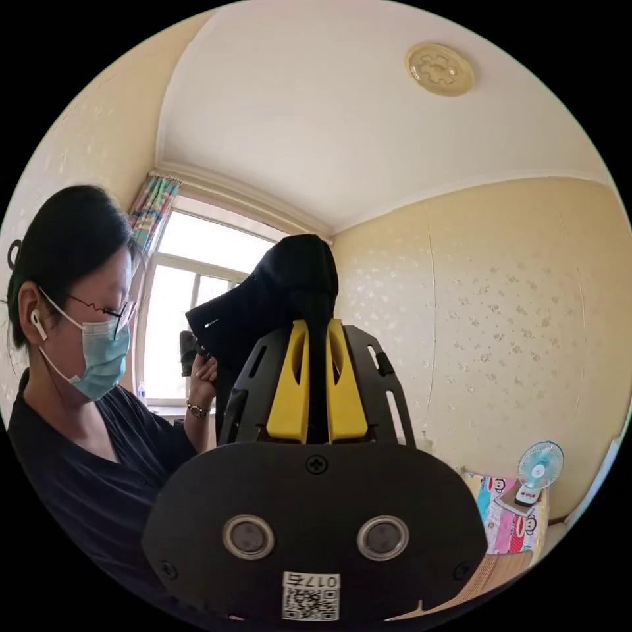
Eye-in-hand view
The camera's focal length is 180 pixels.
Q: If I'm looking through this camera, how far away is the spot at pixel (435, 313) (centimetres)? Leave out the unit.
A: 145
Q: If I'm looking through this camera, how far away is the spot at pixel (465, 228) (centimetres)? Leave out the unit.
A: 122
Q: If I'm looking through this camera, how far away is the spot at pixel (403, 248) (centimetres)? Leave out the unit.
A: 174
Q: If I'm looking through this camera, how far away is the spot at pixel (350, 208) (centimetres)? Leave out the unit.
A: 203
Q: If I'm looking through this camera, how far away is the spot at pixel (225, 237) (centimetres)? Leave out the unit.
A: 194
